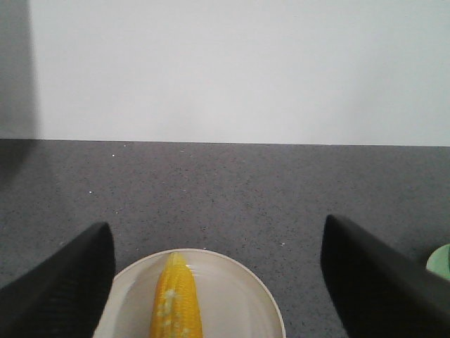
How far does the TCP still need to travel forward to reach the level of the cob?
15.5 cm
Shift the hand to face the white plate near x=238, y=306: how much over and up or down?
2.8 cm right, then 21.8 cm down
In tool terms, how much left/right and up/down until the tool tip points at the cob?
3.5 cm left, then 19.4 cm down
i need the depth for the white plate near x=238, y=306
37.8 cm
